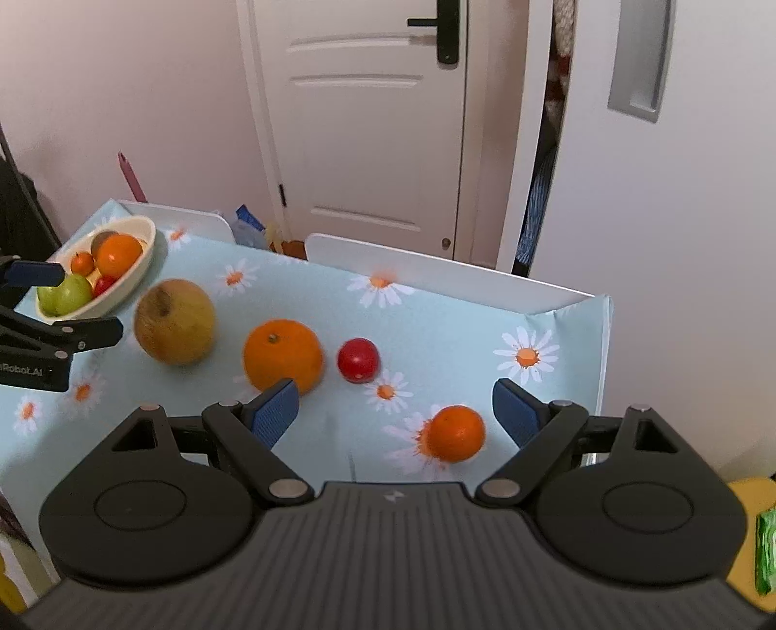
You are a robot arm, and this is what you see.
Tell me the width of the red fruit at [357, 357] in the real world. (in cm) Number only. 3.0
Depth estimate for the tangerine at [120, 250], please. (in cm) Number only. 31.9
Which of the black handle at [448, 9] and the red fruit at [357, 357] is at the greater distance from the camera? black handle
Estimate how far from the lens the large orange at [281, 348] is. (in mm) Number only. 233
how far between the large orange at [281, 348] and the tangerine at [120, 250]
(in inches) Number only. 10.3
